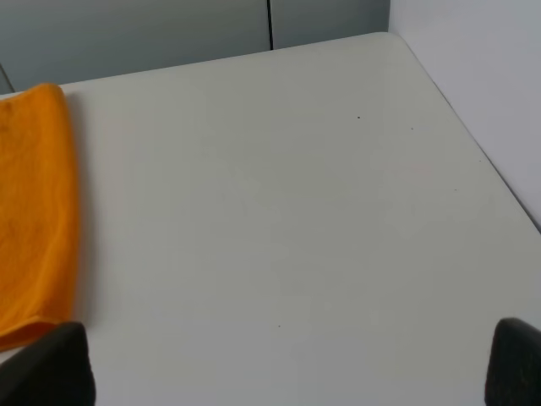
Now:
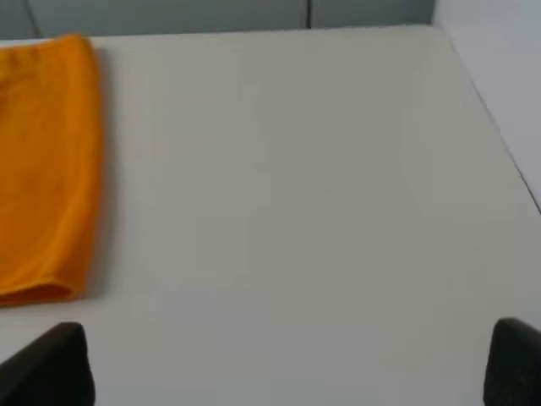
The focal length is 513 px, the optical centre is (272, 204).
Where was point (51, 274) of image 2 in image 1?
[37, 313]
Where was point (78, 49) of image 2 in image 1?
[49, 98]
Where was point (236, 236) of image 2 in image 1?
[217, 254]
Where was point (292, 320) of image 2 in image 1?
[281, 328]
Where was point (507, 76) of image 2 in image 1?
[464, 67]
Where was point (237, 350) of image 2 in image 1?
[229, 364]
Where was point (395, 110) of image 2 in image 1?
[361, 115]
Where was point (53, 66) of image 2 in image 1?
[26, 116]
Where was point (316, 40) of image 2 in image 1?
[279, 59]
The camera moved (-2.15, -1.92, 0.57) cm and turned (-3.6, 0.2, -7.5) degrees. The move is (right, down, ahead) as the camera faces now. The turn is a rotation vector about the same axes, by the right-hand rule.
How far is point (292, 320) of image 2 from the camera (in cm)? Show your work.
Same point in image 1: (281, 328)
Lens distortion: small
Corrected for the turn = (281, 328) rotated by (3.6, -0.2, 7.5) degrees = (265, 294)
Disparity in x = 265 − 292 = -27 px
Pixels from centre = 265 − 272 = -7 px
Depth = (focal length × move right − pixels from centre × move ahead) / disparity = (513 × (-2.15) − (-7) × 0.57) / (-27) = (-1102.95 − (-3.99)) / (-27) = -1098.96 / (-27) = 40.7 cm
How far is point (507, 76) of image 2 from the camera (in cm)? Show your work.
Same point in image 1: (464, 67)
Lens distortion: small
Corrected for the turn = (464, 67) rotated by (3.6, -0.2, 7.5) degrees = (484, 59)
Disparity in x = 484 − 507 = -23 px
Pixels from centre = 484 − 272 = 212 px
Depth = (focal length × move right − pixels from centre × move ahead) / disparity = (513 × (-2.15) − 212 × 0.57) / (-23) = (-1102.95 − 120.84) / (-23) = -1223.79 / (-23) = 53.2 cm
